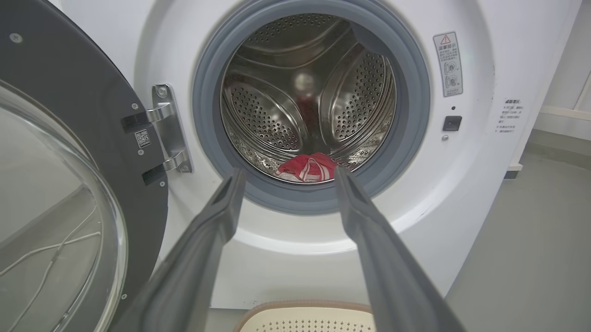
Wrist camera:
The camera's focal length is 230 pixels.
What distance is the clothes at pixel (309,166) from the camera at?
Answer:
about 57.1cm
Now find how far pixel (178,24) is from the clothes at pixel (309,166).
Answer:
about 39.3cm
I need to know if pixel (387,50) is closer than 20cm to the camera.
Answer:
no
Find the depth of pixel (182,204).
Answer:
about 38.9cm
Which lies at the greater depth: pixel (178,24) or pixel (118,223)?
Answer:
pixel (178,24)
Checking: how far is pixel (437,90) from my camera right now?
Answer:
about 30.3cm
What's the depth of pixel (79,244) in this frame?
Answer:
about 24.9cm
